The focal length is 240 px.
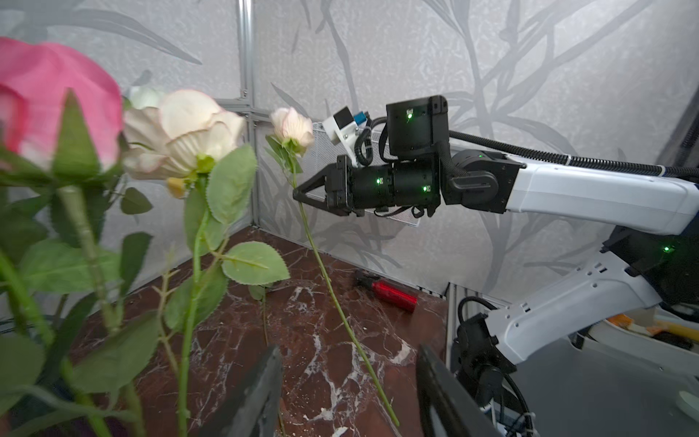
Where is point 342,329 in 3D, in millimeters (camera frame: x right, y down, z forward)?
(-15, 239, 563)

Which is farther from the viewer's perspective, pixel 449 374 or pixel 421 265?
pixel 421 265

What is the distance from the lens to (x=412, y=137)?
0.287 meters

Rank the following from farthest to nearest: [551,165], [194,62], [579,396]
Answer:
[194,62]
[579,396]
[551,165]

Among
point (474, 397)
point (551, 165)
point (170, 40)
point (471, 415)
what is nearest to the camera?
point (471, 415)

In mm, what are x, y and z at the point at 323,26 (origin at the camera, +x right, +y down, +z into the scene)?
(-65, -471, 643)

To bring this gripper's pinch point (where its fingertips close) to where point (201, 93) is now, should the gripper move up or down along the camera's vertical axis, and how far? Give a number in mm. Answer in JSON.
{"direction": "up", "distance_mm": 139}

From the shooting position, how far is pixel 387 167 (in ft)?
1.067

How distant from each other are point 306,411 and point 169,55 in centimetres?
75.7

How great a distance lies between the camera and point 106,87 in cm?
13.2

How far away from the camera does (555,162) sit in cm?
29.1

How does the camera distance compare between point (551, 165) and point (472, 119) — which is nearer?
point (551, 165)

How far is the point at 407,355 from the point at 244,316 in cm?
37.2

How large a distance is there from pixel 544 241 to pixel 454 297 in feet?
0.852

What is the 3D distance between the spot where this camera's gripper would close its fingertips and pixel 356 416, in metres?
0.416

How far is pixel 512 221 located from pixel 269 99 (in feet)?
2.552

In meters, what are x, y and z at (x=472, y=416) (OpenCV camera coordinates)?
(0.031, 0.046, 0.060)

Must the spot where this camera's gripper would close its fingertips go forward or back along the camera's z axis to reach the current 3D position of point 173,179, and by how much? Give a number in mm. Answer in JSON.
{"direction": "forward", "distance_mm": 78}

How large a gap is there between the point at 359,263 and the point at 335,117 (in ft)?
1.887

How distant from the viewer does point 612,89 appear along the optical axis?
48.0cm

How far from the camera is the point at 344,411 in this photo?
418 millimetres

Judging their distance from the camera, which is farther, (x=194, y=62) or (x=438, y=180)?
(x=194, y=62)

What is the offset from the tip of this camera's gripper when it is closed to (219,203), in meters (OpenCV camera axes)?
(-0.097, -0.061, 0.091)

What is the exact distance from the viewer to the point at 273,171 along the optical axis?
34.20 inches

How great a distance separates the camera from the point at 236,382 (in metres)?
0.437

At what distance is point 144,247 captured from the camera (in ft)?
0.443

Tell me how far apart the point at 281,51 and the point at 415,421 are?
2.899ft
